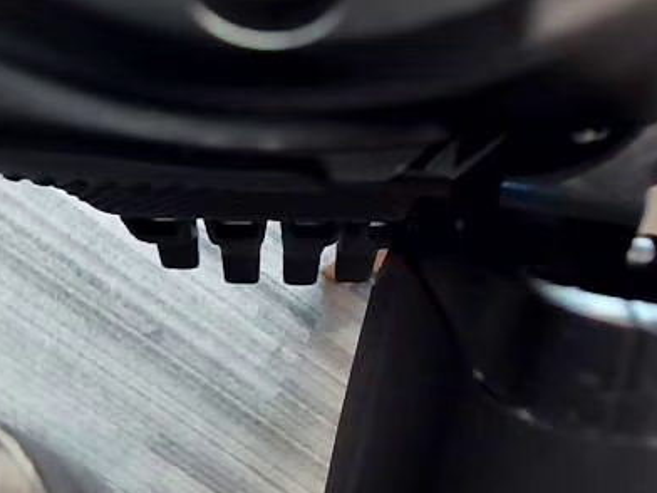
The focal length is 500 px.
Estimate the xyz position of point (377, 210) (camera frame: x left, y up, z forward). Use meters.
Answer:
(-0.006, 0.004, 0.068)

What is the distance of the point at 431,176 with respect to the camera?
60 mm

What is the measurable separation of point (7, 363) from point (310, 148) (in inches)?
21.88

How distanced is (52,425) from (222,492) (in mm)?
195

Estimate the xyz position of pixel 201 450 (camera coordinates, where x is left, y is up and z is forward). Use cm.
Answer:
(14.0, -22.7, 52.2)

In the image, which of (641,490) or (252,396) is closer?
(641,490)

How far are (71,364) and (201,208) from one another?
51.6 centimetres

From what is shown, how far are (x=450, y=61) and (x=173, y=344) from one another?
21.53 inches

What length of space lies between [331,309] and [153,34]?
0.591 m

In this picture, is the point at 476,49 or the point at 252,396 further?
the point at 252,396

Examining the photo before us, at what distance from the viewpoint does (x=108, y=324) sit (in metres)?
0.527

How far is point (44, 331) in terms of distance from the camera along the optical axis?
502 millimetres

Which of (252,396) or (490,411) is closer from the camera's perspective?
(490,411)

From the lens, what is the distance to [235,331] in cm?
57.6

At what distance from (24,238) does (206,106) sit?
1.874 ft

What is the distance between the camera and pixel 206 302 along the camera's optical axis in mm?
574

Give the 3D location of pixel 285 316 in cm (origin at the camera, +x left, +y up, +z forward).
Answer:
(5.2, -8.7, 60.3)

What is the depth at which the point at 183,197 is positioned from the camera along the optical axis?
71 mm

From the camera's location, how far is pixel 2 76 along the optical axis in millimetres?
47

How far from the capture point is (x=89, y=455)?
48.2 centimetres

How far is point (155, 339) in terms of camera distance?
0.540 m
